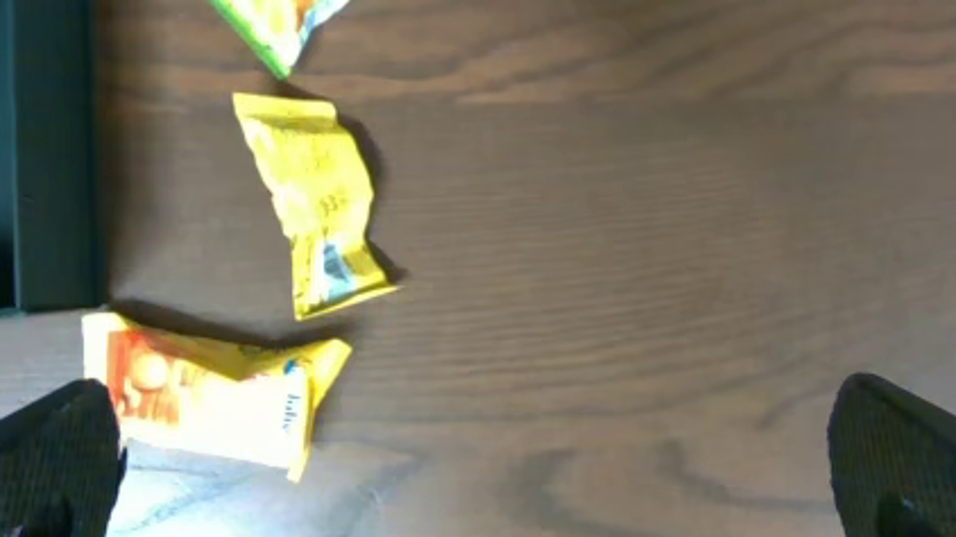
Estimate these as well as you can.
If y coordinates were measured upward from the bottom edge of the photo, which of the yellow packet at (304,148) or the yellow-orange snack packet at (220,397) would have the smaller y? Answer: the yellow-orange snack packet
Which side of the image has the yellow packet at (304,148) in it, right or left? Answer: left
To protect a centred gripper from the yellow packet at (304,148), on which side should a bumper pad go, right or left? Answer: left
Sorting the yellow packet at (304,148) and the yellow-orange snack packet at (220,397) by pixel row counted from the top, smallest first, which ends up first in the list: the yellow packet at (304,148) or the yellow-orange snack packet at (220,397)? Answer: the yellow packet
